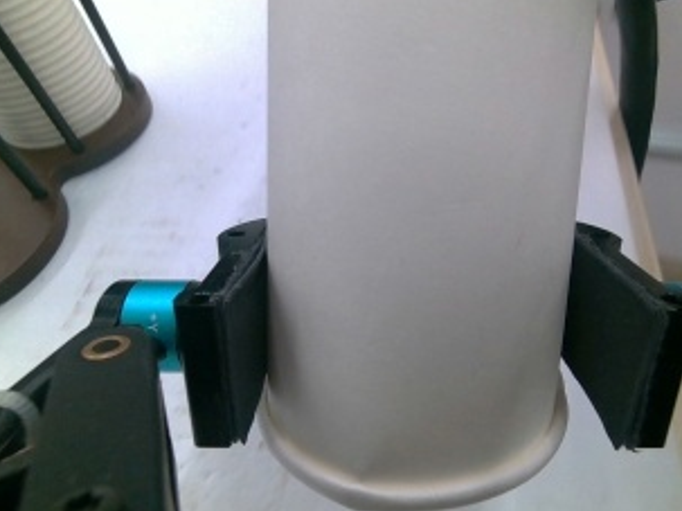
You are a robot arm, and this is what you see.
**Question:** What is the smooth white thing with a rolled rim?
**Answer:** It looks like an upside-down paper cup.

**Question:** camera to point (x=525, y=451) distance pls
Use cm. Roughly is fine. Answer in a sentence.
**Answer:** It's 9 cm away.

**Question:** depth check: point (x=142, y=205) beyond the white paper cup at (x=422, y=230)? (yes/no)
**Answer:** Yes.

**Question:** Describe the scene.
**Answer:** A gripper with two black padded jaws holds a plain white item upside down, with its rolled rim at the bottom. Behind it is a pale, slightly marked surface. At the upper left, a brown holder with dark rods contains a ridged, off-white stack.

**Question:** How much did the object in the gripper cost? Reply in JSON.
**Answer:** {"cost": null, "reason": "The price can't be told from the photo."}

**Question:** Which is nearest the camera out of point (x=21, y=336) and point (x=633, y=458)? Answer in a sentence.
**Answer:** The nearer one is point (x=633, y=458).

